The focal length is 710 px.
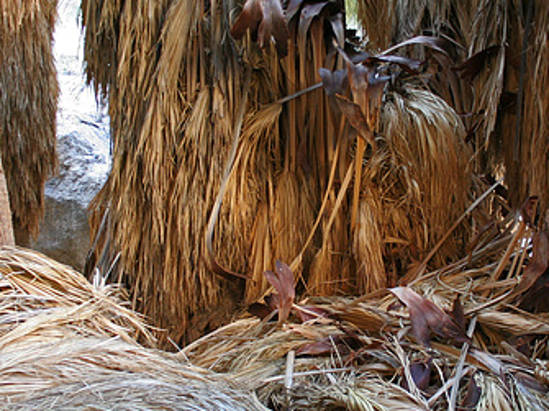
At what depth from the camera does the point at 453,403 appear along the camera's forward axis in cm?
145

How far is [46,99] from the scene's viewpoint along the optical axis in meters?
5.43

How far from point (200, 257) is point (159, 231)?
142 millimetres

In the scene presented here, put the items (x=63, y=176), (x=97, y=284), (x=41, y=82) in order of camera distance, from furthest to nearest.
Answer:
1. (x=63, y=176)
2. (x=41, y=82)
3. (x=97, y=284)

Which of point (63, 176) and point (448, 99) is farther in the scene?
point (63, 176)

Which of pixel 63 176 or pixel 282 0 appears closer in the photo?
pixel 282 0

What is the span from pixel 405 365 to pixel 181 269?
2.59ft

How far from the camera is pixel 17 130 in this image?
17.3 ft

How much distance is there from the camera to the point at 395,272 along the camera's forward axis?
2207 mm

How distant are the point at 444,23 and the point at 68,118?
244 inches

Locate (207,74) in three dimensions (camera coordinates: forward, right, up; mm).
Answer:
(2160, -199, 393)

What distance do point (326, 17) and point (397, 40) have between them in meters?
0.67

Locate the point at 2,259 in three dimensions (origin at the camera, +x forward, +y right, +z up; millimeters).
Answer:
(1836, -681, -137)

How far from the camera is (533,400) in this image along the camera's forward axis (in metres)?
1.44

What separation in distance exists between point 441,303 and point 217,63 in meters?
0.96

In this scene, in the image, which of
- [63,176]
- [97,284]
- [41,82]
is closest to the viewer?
[97,284]

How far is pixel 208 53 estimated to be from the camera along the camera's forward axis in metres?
2.16

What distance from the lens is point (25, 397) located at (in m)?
1.42

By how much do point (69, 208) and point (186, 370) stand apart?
18.5 ft

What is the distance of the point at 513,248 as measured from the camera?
1.89 metres

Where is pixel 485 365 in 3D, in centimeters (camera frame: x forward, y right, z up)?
(156, 48, -37)

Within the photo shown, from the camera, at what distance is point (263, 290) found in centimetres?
212

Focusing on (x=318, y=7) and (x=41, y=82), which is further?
(x=41, y=82)
